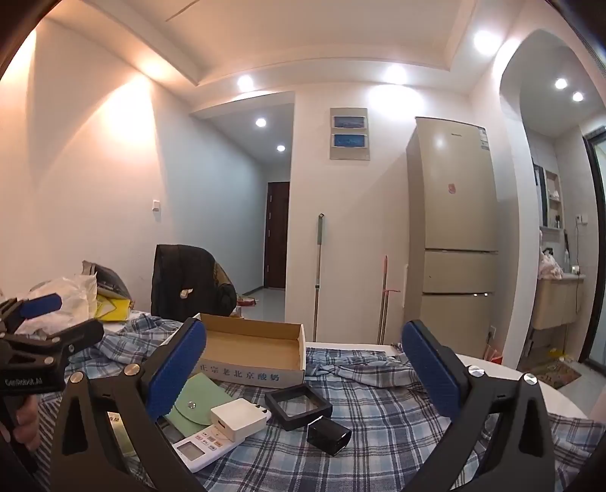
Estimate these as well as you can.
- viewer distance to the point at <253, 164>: 3941 mm
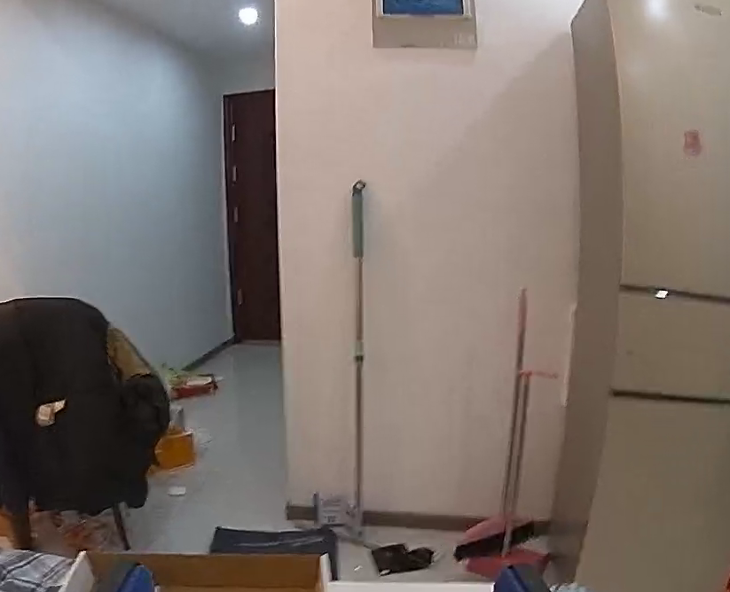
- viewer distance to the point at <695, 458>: 1147 mm
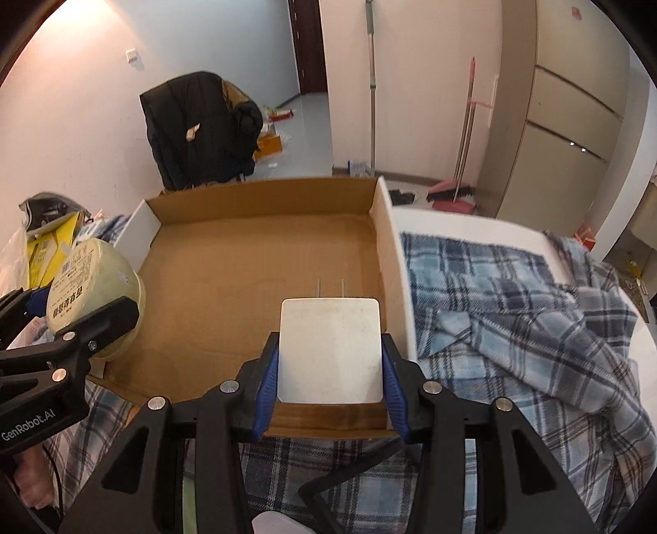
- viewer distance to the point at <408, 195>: 1378 mm
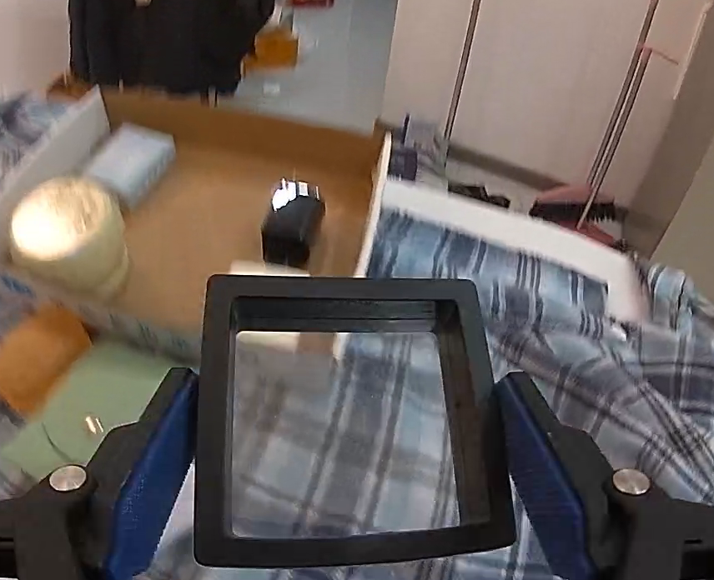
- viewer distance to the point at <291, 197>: 310 mm
